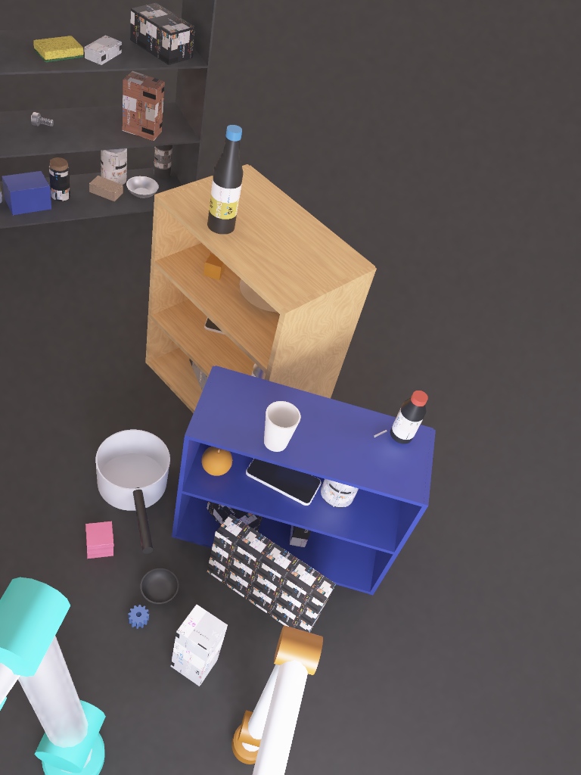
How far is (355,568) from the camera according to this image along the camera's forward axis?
170.0cm

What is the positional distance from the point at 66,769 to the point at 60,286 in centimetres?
135.5

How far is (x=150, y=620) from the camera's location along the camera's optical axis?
1.537 meters

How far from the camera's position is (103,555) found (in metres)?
1.604

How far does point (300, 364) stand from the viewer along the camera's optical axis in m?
1.632

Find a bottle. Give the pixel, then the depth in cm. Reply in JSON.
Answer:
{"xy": [409, 418], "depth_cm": 141.1}

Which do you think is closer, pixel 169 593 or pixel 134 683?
pixel 134 683

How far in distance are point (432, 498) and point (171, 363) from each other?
0.796m

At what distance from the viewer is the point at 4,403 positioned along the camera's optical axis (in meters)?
1.829

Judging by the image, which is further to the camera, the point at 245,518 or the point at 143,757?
the point at 245,518

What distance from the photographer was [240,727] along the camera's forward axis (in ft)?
4.588

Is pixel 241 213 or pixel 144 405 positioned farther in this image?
pixel 144 405

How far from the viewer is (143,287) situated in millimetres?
2200

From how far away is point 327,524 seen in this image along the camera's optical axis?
1.537 meters

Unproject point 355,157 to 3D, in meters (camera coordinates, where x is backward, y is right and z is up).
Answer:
(-2.933, 0.266, 0.937)

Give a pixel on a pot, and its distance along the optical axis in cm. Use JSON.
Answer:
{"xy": [133, 470], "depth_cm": 176.7}

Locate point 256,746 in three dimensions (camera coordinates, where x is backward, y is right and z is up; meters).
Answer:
(-1.331, -0.062, -0.662)

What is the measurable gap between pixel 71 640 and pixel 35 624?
64.7 cm

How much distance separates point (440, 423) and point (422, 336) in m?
0.351
